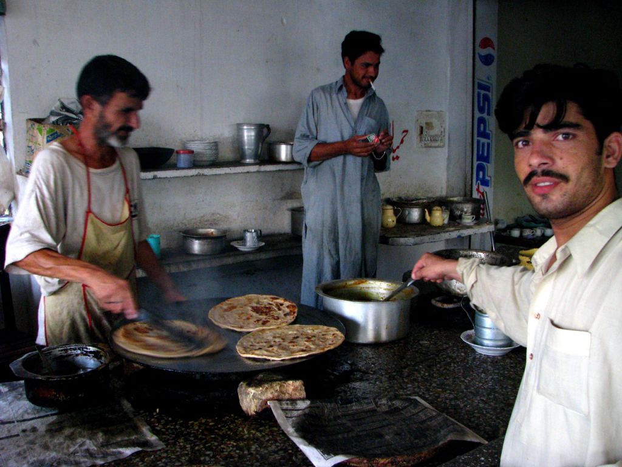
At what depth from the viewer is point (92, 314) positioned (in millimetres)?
2375

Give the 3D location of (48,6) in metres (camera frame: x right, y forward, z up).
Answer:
(-1.70, 3.79, 1.47)

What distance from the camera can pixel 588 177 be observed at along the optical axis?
1347 millimetres

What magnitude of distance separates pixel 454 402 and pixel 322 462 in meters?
0.59

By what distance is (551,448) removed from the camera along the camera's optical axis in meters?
1.31

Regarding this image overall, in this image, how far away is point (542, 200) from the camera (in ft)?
4.51

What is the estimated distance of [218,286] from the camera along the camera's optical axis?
482 cm

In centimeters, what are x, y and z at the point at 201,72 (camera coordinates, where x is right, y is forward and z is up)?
(-84, 446, 123)

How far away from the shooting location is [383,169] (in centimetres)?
426

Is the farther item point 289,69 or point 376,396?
point 289,69

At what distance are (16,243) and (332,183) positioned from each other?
229 centimetres

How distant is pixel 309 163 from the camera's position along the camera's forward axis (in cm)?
395

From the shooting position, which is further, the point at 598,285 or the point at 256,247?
the point at 256,247

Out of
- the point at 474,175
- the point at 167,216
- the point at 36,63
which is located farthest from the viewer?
the point at 474,175

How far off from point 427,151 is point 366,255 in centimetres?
209

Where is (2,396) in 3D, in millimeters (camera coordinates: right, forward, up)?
(-998, 1893, -528)

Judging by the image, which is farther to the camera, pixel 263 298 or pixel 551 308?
pixel 263 298

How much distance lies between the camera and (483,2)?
5.80 meters

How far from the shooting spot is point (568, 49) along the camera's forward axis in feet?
24.1

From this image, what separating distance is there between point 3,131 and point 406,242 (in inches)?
116

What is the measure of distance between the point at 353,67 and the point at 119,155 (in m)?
2.01

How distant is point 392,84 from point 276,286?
218 centimetres

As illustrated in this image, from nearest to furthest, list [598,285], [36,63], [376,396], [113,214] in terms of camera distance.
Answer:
[598,285]
[376,396]
[113,214]
[36,63]
